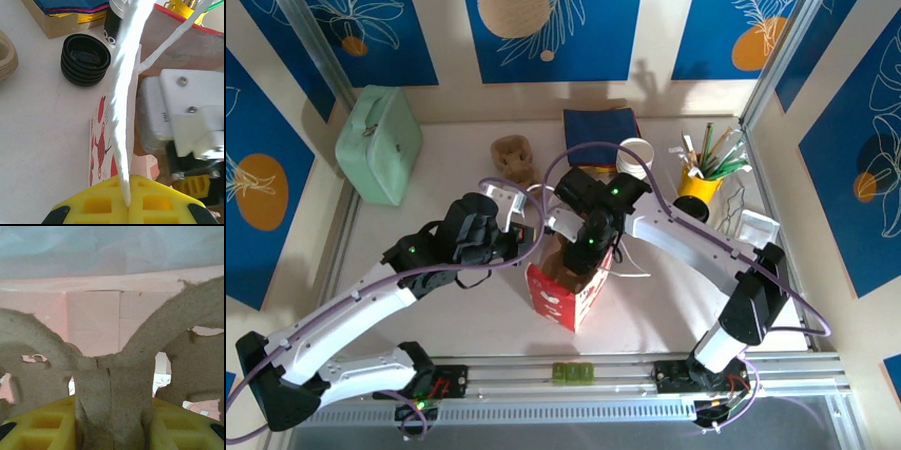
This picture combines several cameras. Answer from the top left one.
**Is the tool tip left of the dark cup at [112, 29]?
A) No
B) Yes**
A

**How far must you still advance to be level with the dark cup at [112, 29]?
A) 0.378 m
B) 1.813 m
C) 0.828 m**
A

